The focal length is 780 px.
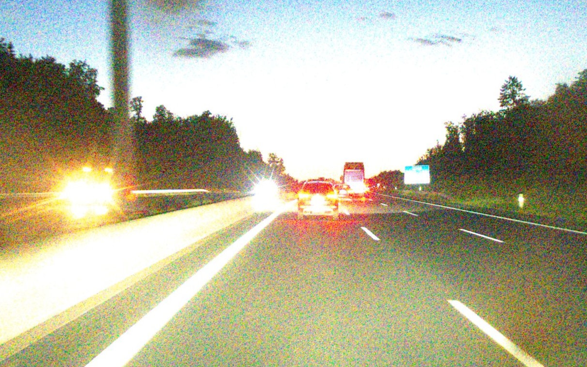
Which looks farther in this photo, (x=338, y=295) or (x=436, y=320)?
(x=338, y=295)

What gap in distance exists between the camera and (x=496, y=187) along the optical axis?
2634 inches

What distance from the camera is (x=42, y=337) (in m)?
7.85

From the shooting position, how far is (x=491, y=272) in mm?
14049

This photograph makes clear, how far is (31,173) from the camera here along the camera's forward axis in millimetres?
77073

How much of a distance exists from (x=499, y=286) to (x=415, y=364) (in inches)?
224

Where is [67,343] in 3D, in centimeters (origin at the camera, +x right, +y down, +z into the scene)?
(-214, 145, 751)

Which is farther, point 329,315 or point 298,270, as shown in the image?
point 298,270

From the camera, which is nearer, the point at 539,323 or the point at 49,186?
the point at 539,323

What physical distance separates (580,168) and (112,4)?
4097cm

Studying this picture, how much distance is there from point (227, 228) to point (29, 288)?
719 inches

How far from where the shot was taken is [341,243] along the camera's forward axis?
20209 mm

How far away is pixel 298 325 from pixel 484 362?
243 centimetres

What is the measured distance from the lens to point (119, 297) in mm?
10519

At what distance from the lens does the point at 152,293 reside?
35.8 feet

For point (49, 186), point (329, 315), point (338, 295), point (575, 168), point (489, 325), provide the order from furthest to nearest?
1. point (49, 186)
2. point (575, 168)
3. point (338, 295)
4. point (329, 315)
5. point (489, 325)

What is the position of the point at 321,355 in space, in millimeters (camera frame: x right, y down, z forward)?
(252, 1494, 7129)

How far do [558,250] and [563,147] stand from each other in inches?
1553

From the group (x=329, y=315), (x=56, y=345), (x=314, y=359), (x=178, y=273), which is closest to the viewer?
(x=314, y=359)

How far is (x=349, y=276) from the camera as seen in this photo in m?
13.4

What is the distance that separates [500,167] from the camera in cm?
7313

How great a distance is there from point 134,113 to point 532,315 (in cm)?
1083

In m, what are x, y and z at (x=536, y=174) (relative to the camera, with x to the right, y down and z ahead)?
(19.67, -0.66, 62.43)
